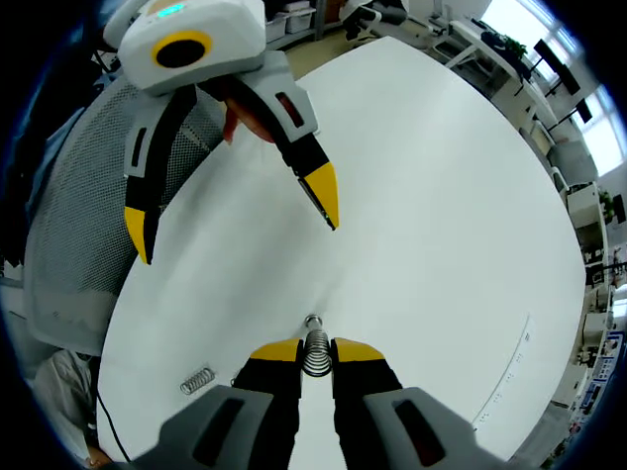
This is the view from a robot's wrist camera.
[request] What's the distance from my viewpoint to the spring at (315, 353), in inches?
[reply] 3.7 in, roughly.
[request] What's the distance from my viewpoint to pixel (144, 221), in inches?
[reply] 4.4 in, roughly.
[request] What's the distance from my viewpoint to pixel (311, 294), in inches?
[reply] 7.9 in, roughly.
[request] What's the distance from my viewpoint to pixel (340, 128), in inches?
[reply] 9.6 in, roughly.
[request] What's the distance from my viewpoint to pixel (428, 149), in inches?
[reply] 9.8 in, roughly.
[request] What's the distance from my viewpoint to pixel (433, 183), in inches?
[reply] 9.3 in, roughly.
